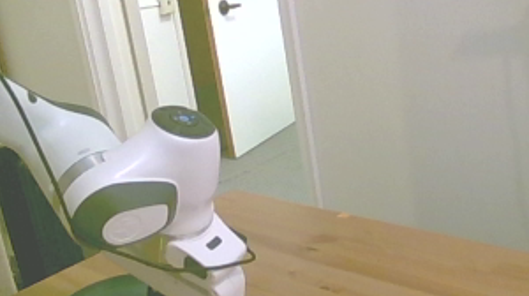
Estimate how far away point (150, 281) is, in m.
0.848
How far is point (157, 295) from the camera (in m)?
0.864
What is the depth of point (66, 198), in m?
0.679
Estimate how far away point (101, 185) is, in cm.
67.0
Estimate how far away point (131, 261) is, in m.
0.853
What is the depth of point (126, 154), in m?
0.697
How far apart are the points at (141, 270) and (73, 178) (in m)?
0.211
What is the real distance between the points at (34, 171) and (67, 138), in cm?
5.4
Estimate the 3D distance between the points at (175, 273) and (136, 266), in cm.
6.2
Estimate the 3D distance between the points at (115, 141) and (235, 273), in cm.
20.7
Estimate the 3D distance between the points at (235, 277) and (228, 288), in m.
0.016
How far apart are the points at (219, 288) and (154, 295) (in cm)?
13.5
